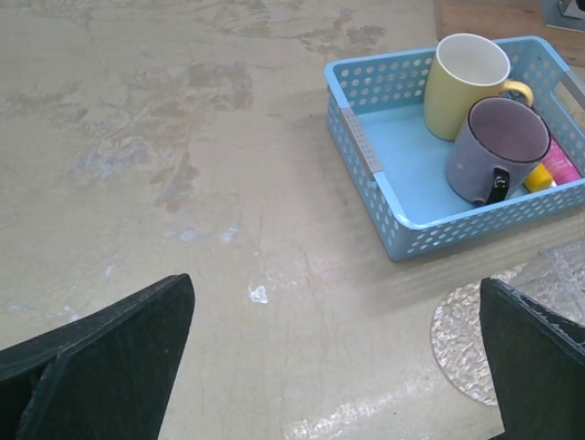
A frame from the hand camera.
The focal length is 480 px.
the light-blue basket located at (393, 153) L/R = Right
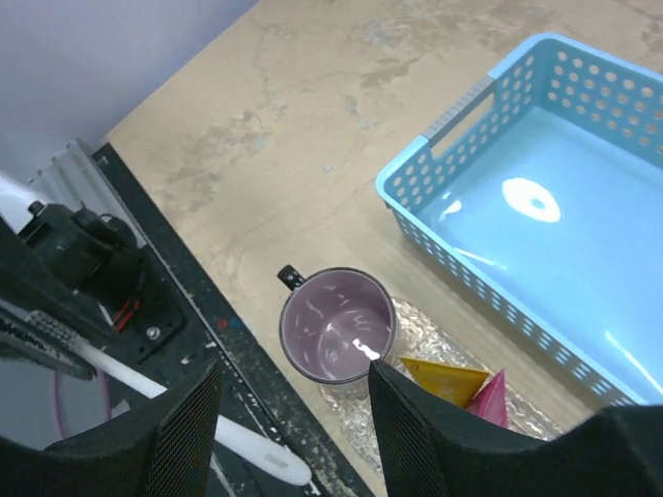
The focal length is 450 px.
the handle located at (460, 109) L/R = Right
